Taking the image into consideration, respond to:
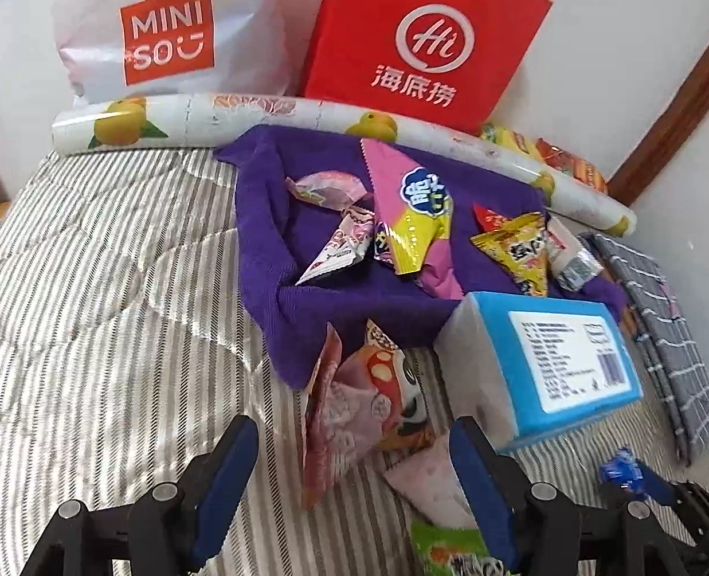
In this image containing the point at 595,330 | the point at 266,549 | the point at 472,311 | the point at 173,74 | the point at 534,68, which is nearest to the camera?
the point at 266,549

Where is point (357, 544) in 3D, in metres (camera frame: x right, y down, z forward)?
(0.002, 0.126, 0.141)

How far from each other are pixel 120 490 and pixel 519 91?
66.3cm

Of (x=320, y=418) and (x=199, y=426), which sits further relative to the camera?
(x=199, y=426)

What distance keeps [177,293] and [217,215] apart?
0.080 metres

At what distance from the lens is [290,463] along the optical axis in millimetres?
162

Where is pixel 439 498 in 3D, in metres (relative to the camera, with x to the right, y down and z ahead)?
(0.045, 0.108, 0.155)

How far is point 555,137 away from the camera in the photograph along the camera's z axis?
1.779 feet

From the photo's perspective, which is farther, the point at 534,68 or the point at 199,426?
the point at 534,68

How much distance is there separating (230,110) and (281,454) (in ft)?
0.938

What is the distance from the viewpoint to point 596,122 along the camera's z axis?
507 millimetres

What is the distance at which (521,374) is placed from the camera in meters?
0.168

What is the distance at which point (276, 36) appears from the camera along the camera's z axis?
0.925 ft

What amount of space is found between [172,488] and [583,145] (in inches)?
30.64

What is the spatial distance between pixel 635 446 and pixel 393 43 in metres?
0.471

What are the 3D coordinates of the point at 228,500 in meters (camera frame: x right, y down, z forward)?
(-0.033, 0.055, 0.075)

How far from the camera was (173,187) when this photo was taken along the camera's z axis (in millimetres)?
266

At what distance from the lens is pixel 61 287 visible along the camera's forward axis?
17.9 cm

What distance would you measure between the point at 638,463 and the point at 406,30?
44.9 cm

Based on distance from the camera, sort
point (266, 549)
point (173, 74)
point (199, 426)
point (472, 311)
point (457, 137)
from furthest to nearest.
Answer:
1. point (457, 137)
2. point (173, 74)
3. point (472, 311)
4. point (199, 426)
5. point (266, 549)

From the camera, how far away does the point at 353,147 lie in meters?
0.331

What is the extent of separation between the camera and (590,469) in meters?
0.204
